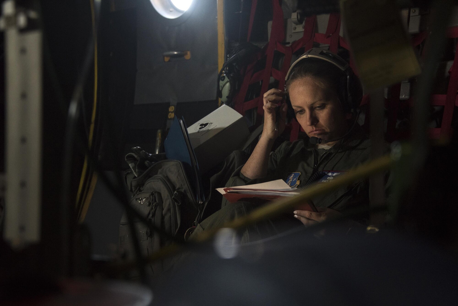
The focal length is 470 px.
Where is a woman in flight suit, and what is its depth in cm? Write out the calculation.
Pixel: (314, 152)
Opposite edges: (251, 239), (345, 63)
Size in pixels = sqrt((345 - 251)**2 + (239 - 63)**2) = 200 px
Real size ~ 67.6 cm
Distance from the camera = focal length * real size / size in pixels = 470 * 67.6 / 200 = 158.9 cm
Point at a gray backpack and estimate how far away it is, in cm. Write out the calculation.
Pixel: (157, 205)
Opposite edges: (153, 276), (160, 154)
Size in pixels = sqrt((160 - 153)**2 + (276 - 154)**2) = 122 px
Real size ~ 42.0 cm
Distance from the camera = focal length * real size / size in pixels = 470 * 42.0 / 122 = 161.8 cm
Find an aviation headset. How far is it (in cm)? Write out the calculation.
Pixel: (346, 82)
Opposite edges: (304, 53), (361, 99)
Size in pixels = sqrt((361 - 304)**2 + (99 - 53)**2) = 73 px
Real size ~ 23.9 cm
Distance from the camera = focal length * real size / size in pixels = 470 * 23.9 / 73 = 153.9 cm
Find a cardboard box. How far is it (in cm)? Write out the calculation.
Pixel: (217, 136)
Opposite edges: (197, 161), (238, 113)
Size in pixels = sqrt((238 - 197)**2 + (161 - 113)**2) = 63 px
Real size ~ 25.3 cm
Distance from the camera = focal length * real size / size in pixels = 470 * 25.3 / 63 = 188.7 cm
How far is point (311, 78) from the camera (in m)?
1.58
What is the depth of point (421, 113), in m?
0.73
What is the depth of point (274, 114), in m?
1.70
